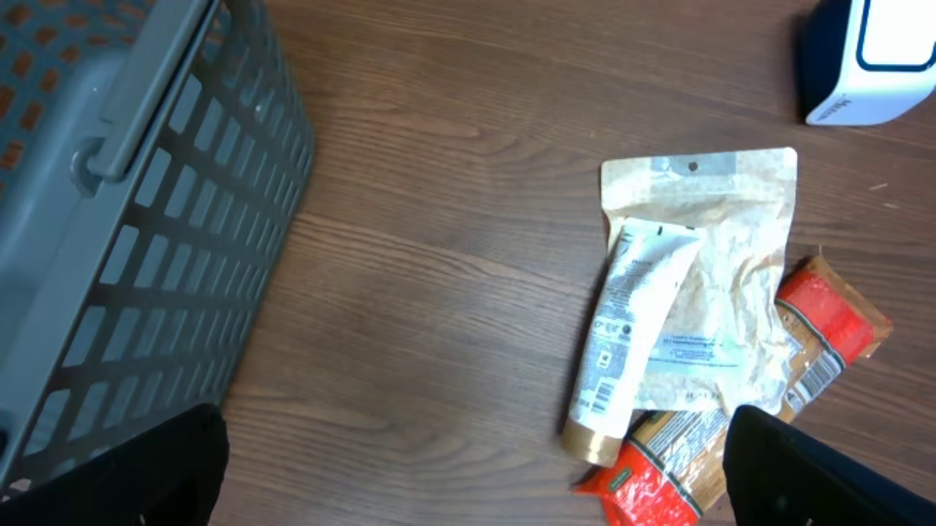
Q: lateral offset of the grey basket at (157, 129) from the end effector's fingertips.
left by 4.8 inches
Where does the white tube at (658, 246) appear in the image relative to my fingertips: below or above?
above
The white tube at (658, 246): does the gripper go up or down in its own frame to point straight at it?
down
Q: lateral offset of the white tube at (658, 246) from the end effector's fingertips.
right by 6.4 inches
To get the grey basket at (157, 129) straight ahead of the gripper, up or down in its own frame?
up
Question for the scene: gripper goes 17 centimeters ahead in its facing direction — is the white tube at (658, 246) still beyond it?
yes
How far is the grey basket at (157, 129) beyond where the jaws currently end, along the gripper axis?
4.7 inches
